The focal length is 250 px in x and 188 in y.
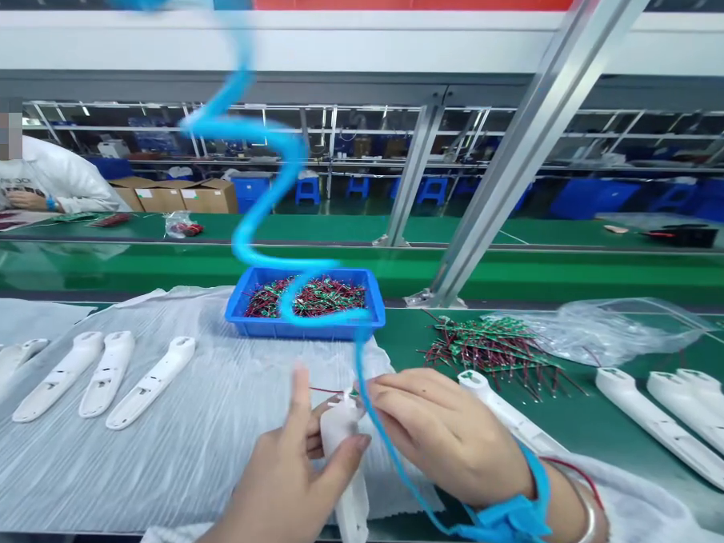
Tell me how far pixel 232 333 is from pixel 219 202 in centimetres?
195.9

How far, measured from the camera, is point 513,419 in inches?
13.40

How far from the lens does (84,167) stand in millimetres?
799

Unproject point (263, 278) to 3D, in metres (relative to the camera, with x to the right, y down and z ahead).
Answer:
(-0.205, 0.019, 0.487)

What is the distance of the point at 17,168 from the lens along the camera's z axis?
70.0 centimetres

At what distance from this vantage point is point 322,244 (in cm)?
78.8

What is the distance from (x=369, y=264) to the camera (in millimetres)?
895

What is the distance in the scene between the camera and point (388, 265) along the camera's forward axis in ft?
2.966

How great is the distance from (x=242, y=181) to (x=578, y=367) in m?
3.642

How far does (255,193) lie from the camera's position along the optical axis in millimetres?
3134

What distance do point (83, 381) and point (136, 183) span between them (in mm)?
2241

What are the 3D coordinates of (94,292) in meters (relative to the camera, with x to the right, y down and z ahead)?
(-1.663, 0.173, 1.234)

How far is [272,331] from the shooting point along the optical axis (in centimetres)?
38.4

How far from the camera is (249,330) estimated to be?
1.235 ft

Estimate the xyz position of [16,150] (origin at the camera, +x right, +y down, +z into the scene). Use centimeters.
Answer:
(-126.4, -59.9, 66.3)

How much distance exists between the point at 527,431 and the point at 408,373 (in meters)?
0.242
